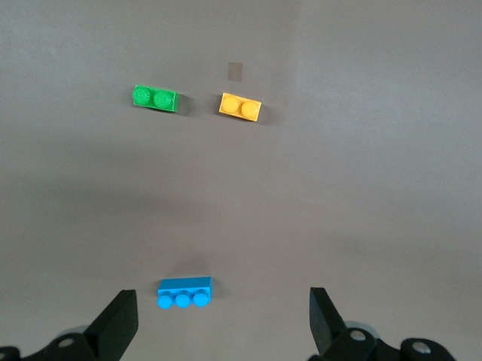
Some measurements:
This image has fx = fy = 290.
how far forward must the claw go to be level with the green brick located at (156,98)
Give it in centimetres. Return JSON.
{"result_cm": 28.9}

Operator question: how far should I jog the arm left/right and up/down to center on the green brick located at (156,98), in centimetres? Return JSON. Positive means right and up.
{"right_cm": -12.1, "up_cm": 16.7}

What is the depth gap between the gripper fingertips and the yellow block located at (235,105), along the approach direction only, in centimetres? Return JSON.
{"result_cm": 29.9}

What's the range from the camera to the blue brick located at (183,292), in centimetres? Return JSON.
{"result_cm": 52.1}

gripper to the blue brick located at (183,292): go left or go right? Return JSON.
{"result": "left"}

